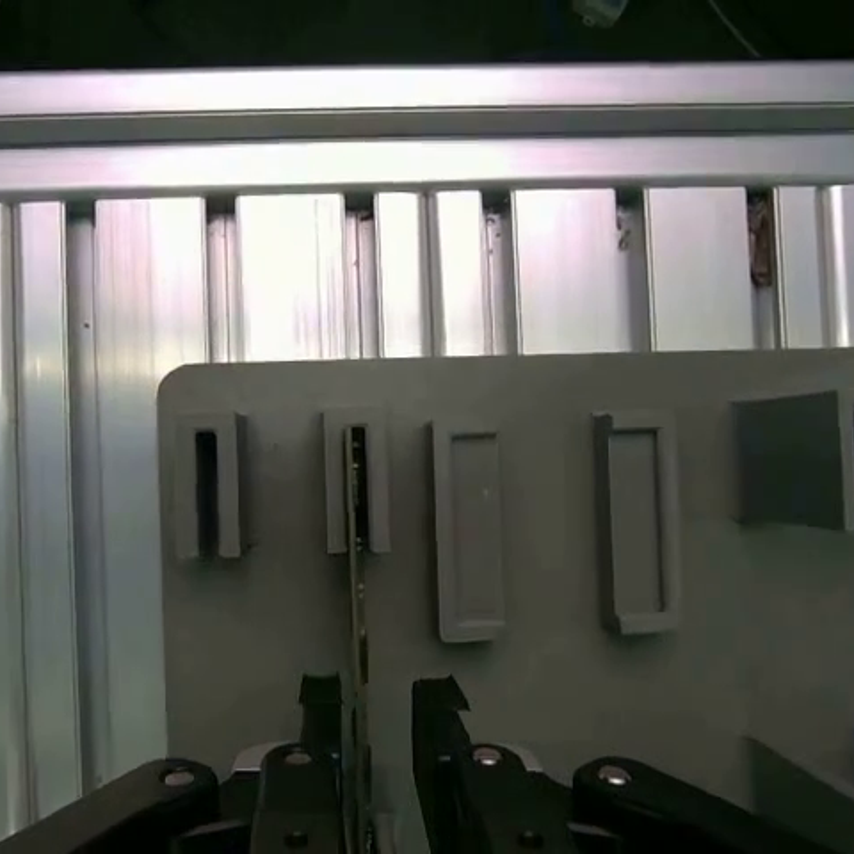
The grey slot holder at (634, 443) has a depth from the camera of 19 cm.
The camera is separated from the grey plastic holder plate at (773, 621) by 20 cm.
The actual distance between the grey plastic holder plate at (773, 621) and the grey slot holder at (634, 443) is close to 7 cm.
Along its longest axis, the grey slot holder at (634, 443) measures 6 cm.
